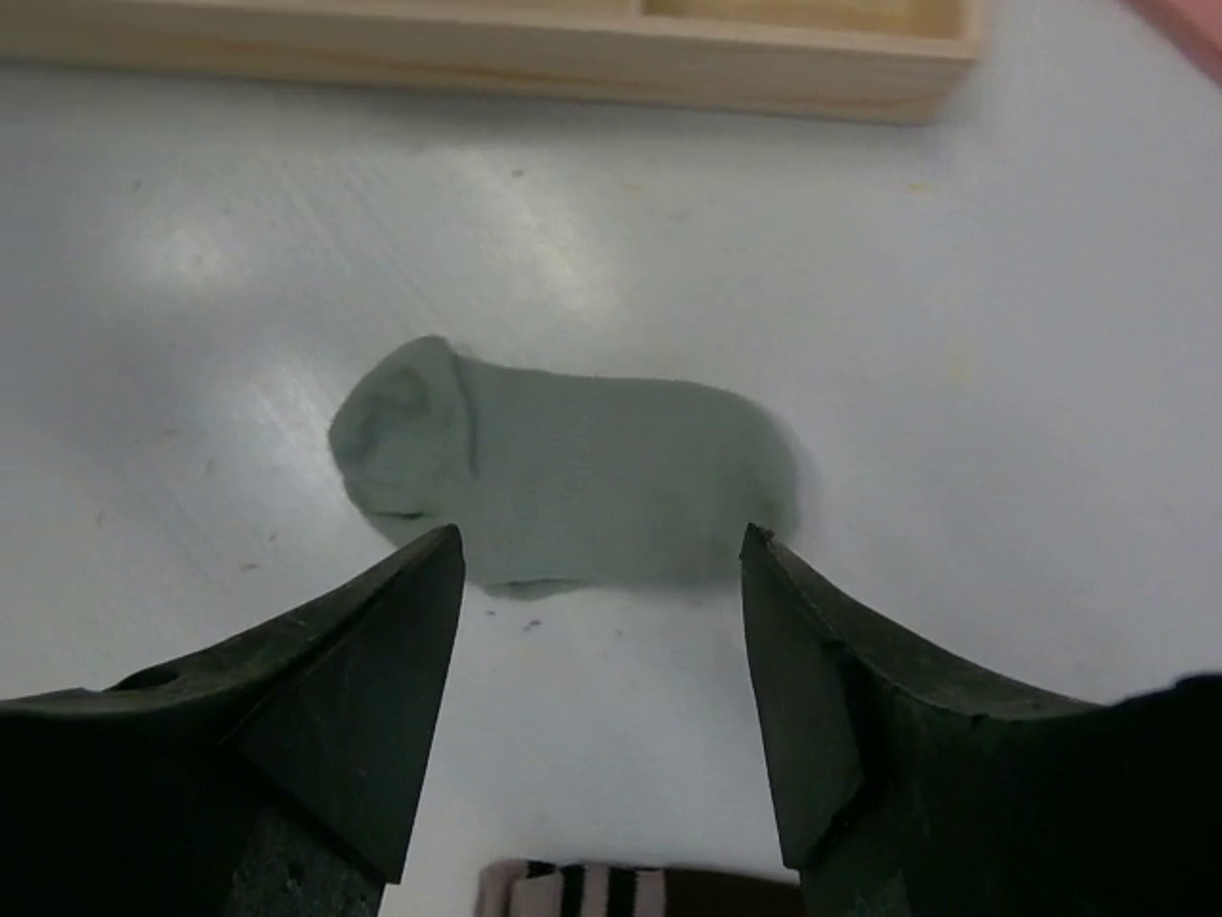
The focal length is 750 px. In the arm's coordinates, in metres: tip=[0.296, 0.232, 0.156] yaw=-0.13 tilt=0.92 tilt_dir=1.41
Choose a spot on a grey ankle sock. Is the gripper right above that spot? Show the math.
Grey ankle sock: pixel (575, 478)
Where the gripper would land: (603, 518)
Offset right in the image ≈ -0.010 m
Offset up in the image ≈ 0.016 m
Image right, in the arm's axes = (cos(yaw), sin(yaw)) = (cos(-0.13), sin(-0.13)) = (0.992, -0.130)
Image up, in the arm's axes = (-sin(yaw), cos(yaw)) = (0.130, 0.992)
Move = offset right × image right + offset up × image up = -0.010 × (0.992, -0.130) + 0.016 × (0.130, 0.992) = (-0.008, 0.017) m
Goal = tip + move = (0.296, 0.232) + (-0.008, 0.017) = (0.288, 0.249) m
Distance to move = √((-0.008)² + 0.017²) = 0.019 m
Lined up (within 0.02 m)? 0.019 < 0.02, so yes
